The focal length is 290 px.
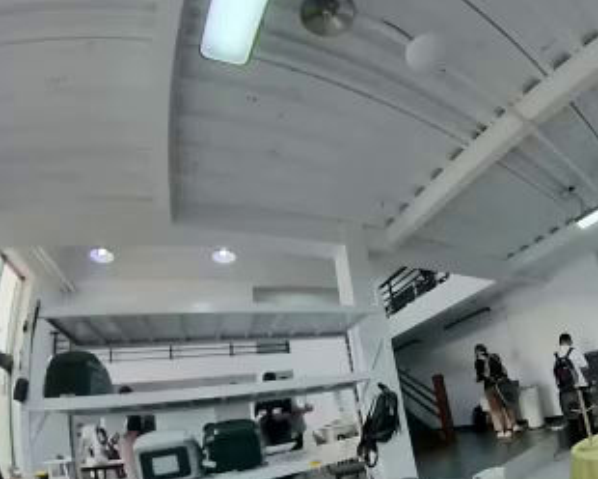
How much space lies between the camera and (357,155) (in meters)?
2.13

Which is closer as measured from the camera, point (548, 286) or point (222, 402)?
point (222, 402)

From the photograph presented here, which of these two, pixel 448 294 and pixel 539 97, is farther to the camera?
pixel 448 294

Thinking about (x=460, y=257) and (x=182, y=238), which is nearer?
(x=182, y=238)

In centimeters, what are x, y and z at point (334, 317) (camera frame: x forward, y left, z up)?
(188.0, -21.6, -50.1)

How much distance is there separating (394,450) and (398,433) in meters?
0.49

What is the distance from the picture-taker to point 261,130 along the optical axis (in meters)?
1.96

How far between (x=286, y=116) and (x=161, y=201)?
38.91 inches

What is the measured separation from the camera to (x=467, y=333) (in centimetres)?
472.6

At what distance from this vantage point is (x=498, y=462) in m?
2.04

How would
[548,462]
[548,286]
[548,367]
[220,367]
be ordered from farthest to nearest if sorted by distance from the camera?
1. [220,367]
2. [548,286]
3. [548,367]
4. [548,462]

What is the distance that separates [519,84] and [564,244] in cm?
246.6

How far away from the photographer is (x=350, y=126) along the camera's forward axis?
6.323ft

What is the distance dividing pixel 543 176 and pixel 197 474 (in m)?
3.33

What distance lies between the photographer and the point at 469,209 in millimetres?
2610

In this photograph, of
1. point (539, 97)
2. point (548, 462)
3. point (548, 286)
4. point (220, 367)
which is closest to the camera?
point (539, 97)

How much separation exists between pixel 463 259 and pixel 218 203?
266.1 centimetres

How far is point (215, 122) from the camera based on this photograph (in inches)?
74.53

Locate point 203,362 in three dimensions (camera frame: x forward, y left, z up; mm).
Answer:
(6466, 2275, -2575)

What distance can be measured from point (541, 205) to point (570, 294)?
209.0cm

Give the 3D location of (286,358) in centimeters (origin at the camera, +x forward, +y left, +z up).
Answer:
(690.6, 42.4, -280.4)

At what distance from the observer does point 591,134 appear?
1.60 m

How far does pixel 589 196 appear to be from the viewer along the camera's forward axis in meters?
2.16
